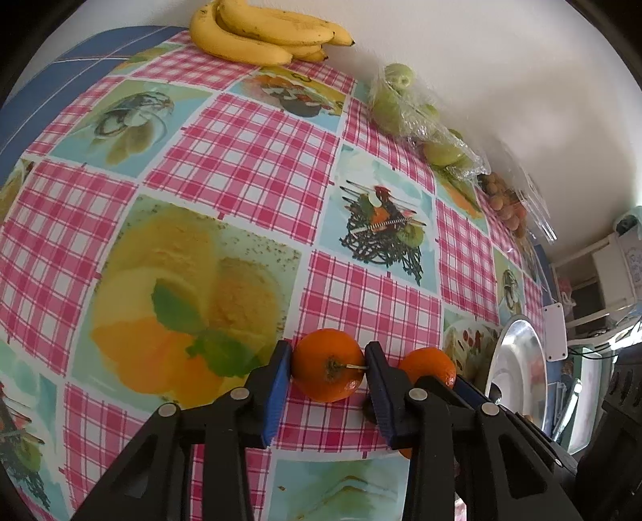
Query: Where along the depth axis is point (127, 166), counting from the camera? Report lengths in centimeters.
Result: 12.0 centimeters, roughly.
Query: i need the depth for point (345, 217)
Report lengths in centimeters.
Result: That's 18.1 centimeters.
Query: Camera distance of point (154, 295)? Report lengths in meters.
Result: Its depth is about 0.107 meters.
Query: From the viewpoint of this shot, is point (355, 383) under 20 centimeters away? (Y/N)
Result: Y
